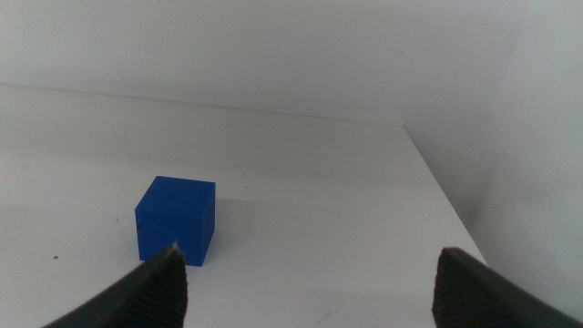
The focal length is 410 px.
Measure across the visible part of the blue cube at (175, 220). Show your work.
Actual size ≈ 6.7 cm
Edge pixels: (135, 216), (214, 224)
Size in pixels = √((214 - 135)² + (224 - 216)²) = 79 px
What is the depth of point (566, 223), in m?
0.480
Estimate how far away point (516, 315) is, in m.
0.081
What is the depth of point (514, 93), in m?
0.615
